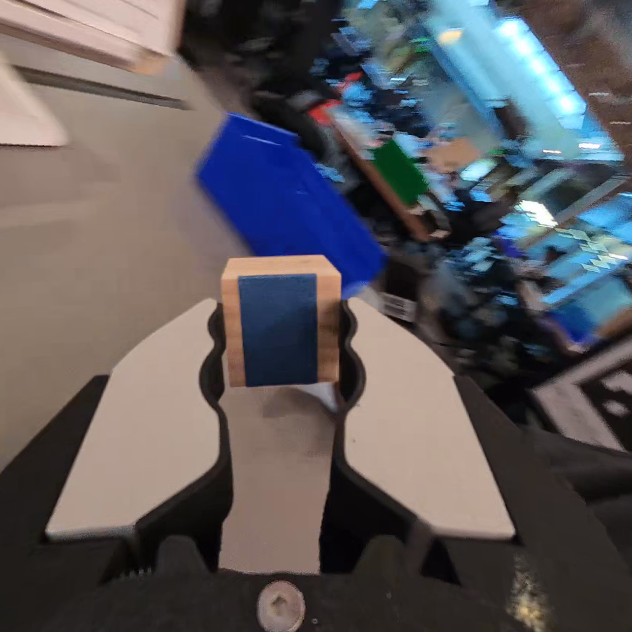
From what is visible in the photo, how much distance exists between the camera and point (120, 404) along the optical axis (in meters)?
0.08

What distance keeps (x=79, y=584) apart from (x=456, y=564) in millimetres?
53

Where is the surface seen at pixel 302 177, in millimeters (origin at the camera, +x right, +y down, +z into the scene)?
(-27, -245, 718)

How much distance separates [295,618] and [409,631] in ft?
0.04

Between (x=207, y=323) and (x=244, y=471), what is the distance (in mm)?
268

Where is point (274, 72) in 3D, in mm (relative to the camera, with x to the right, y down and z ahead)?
(-230, -1266, 2120)

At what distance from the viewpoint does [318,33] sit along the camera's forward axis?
7.246 ft

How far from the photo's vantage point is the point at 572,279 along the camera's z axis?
491.4 centimetres

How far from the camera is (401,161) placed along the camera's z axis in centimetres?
177.7

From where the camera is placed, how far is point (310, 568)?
0.33 metres

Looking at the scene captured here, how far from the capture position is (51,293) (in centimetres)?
29.9

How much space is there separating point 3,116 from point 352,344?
449mm

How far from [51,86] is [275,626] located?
0.59m

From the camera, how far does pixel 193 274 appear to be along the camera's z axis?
17.55 inches

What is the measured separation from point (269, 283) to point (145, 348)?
0.04 metres

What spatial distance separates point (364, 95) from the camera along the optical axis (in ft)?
16.26

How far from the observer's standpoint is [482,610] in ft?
0.16

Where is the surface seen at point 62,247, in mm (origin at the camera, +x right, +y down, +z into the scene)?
(-223, -59, 333)
